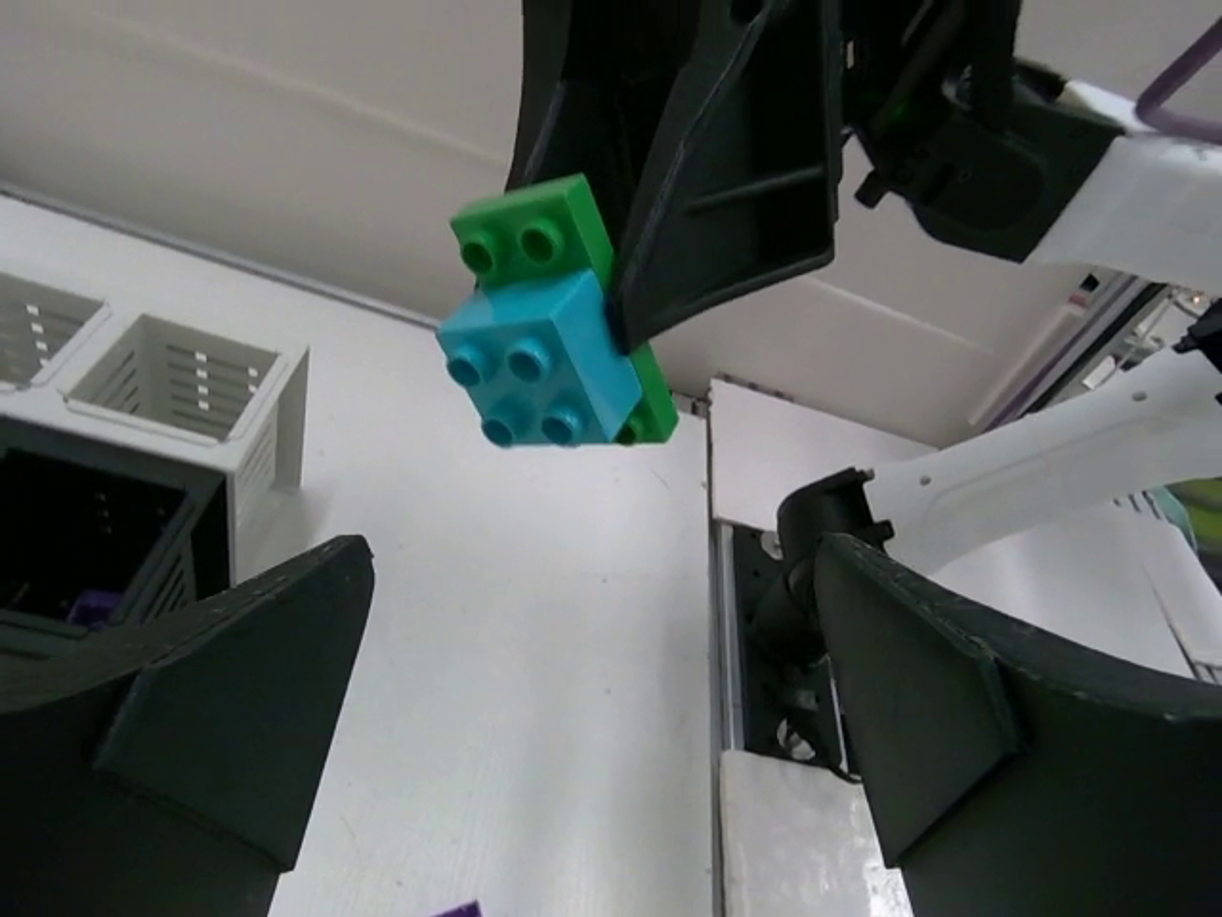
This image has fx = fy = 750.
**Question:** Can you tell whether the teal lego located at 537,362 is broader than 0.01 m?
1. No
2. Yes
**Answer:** 2

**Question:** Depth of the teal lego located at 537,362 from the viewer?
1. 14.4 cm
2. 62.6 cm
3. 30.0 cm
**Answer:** 1

